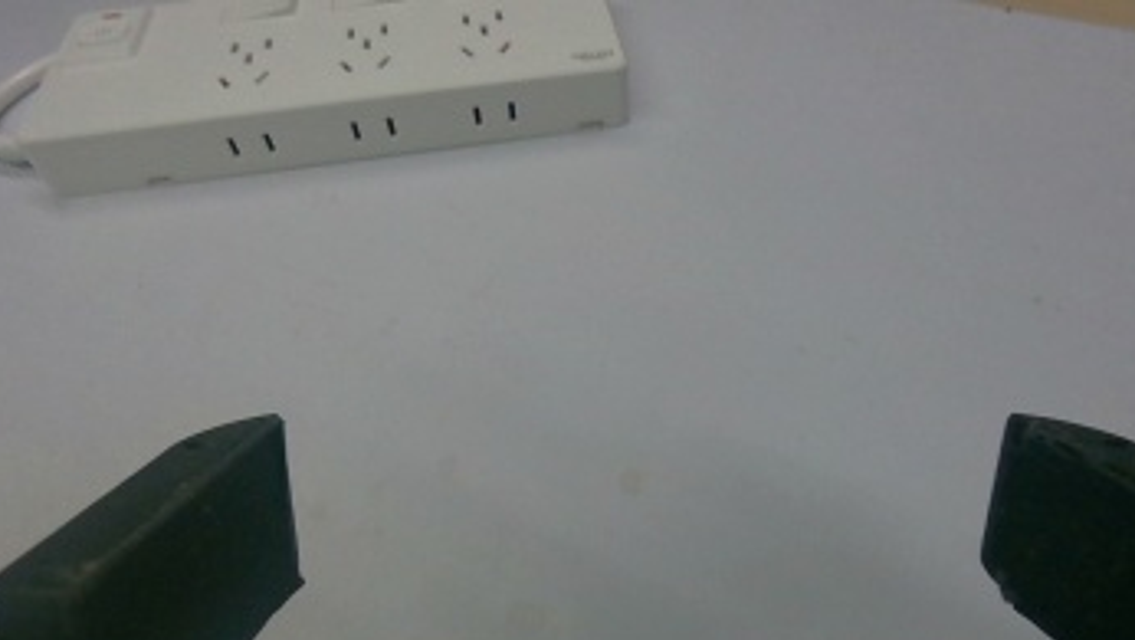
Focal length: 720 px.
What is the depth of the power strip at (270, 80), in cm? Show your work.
Actual size ≈ 21.0 cm
Edges: (27, 110), (613, 39)
Size in pixels = sqrt((613 - 27)^2 + (110 - 39)^2) = 590 px
Depth = focal length * actual size / size in pixels = 720 * 21.0 / 590 = 25.6 cm
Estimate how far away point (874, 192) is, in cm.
24.0
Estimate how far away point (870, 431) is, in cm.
18.6
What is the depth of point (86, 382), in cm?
20.9
